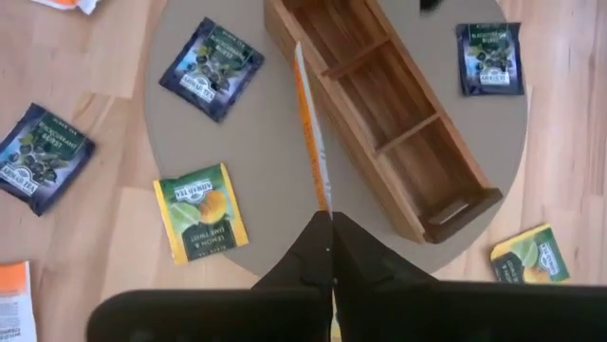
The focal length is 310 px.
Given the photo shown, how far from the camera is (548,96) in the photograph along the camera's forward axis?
1.060ft

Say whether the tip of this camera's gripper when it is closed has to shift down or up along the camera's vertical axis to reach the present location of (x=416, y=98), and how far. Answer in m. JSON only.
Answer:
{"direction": "up", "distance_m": 0.084}

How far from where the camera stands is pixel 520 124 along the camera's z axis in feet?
1.038

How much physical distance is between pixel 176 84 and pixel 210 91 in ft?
0.099

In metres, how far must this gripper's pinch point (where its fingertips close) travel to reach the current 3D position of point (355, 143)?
0.161

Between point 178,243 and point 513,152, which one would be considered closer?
point 178,243

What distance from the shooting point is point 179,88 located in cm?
27.5

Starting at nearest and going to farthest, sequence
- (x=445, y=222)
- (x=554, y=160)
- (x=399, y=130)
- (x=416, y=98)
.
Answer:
(x=445, y=222), (x=416, y=98), (x=399, y=130), (x=554, y=160)

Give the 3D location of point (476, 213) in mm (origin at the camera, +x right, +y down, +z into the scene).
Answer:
(136, 31, 237)

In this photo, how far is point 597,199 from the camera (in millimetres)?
323

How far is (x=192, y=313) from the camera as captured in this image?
3.5 centimetres

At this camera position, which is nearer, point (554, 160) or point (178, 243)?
point (178, 243)

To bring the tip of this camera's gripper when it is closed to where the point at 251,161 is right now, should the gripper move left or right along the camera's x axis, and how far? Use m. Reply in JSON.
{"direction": "left", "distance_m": 0.056}

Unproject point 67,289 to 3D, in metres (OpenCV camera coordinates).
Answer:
(-0.201, 0.100, 0.262)

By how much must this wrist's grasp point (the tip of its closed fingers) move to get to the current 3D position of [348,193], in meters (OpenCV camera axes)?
(0.035, 0.001, 0.184)

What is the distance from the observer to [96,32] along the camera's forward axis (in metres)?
0.276

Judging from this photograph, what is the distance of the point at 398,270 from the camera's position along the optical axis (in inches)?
2.56

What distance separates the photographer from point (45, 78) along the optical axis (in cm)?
26.9

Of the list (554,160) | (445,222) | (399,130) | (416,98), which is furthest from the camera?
(554,160)

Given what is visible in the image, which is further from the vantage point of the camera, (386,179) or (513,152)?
(513,152)

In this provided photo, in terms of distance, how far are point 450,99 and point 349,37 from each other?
0.393ft

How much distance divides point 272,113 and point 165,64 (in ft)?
0.352

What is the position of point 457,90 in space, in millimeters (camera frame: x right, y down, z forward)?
(160, -84, 311)

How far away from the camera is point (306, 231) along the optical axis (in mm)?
87

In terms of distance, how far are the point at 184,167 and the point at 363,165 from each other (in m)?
0.160

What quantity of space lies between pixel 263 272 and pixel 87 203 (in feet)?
0.544

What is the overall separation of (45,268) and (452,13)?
45.3 cm
